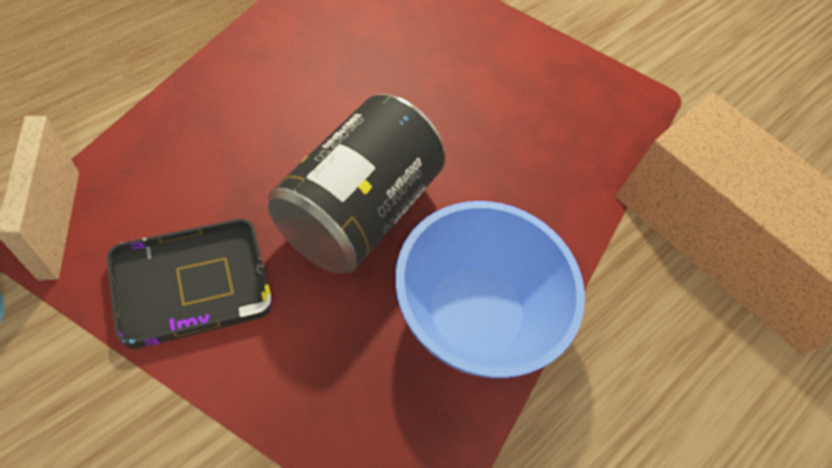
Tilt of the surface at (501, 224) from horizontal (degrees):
69
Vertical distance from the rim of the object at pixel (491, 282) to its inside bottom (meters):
0.043
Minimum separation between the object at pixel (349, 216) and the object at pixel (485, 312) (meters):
0.017
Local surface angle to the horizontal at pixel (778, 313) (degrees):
90
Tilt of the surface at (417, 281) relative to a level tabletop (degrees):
58
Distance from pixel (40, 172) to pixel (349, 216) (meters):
0.192
